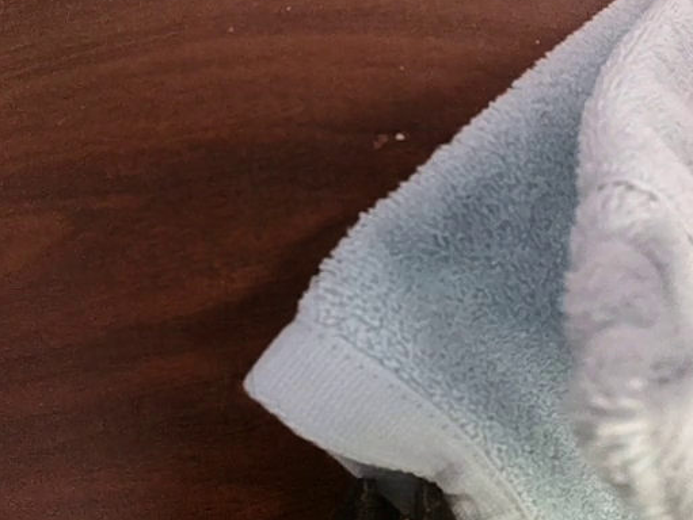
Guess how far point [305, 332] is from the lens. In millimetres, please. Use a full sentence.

The estimated depth of point [305, 332] from the camera is 88 mm.

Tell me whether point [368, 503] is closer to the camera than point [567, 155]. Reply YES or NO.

YES

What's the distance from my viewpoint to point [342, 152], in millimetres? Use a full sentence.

Looking through the camera, point [342, 152] is about 100 mm away.

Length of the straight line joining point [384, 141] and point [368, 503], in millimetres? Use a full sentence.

In the real scene, point [384, 141] and point [368, 503] are separated by 78 mm, point to point.

